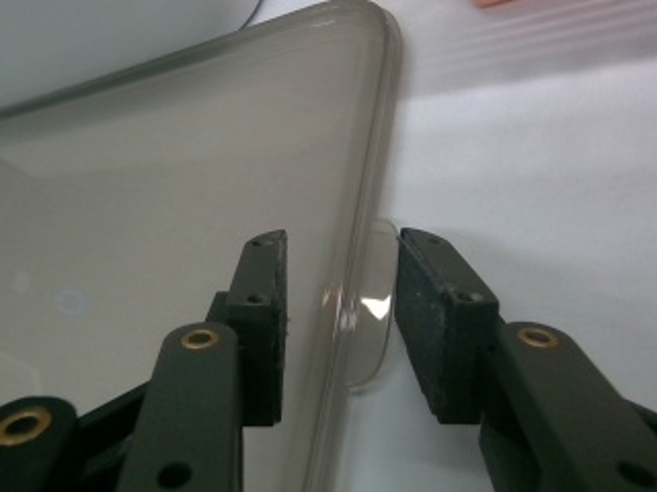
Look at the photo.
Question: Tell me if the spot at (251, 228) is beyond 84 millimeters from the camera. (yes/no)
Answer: Yes.

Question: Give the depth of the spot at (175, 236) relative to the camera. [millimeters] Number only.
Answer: 161

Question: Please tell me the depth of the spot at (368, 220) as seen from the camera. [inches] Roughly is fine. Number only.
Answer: 4

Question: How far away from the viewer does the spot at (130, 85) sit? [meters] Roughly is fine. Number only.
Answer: 0.23

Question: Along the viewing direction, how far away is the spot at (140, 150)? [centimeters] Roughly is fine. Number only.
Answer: 20

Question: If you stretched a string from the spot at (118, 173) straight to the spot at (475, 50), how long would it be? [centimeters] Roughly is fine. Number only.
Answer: 15

